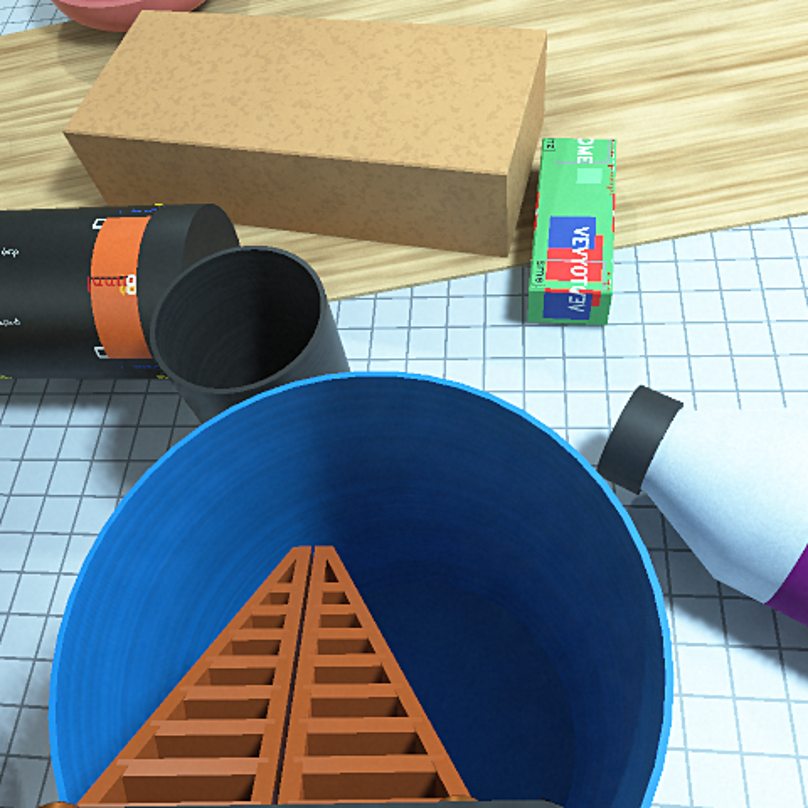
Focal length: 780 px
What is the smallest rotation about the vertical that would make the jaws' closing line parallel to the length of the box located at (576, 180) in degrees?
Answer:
80
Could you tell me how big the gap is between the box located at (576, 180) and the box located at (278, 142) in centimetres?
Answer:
0.4
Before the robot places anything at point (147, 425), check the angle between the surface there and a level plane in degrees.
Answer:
0
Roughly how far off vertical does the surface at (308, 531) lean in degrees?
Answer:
2
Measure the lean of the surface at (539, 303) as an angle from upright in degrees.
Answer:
0
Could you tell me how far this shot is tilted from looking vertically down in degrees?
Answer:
31
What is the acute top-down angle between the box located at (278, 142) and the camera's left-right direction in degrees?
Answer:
15
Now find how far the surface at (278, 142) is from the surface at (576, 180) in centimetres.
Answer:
11.1
